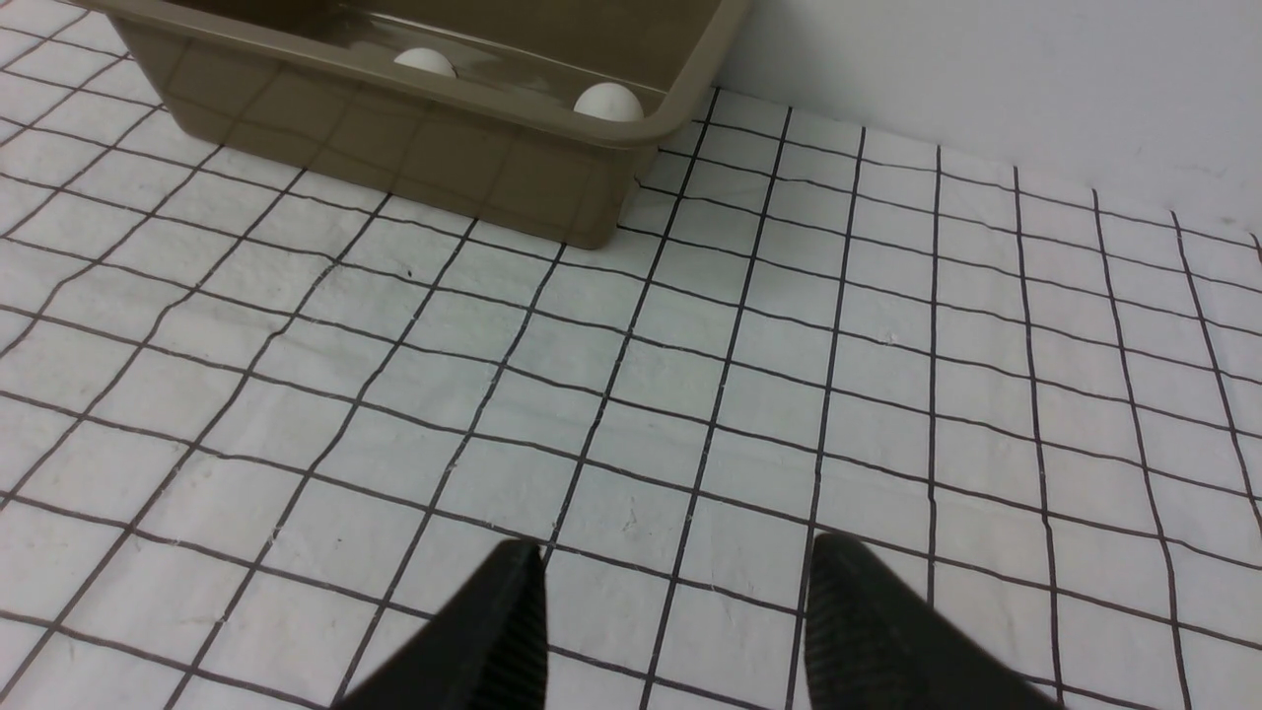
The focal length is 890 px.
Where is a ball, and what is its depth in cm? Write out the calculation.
Pixel: (606, 102)
Endpoints: (582, 94), (642, 109)
Apparent size = sqrt((642 - 582)^2 + (109 - 94)^2) = 62 px
Physical size ≈ 3.4 cm
Distance = focal length * physical size / apparent size = 890 * 3.4 / 62 = 48.8 cm
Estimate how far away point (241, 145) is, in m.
0.469
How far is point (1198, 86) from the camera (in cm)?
49.8
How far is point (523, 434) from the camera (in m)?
0.367
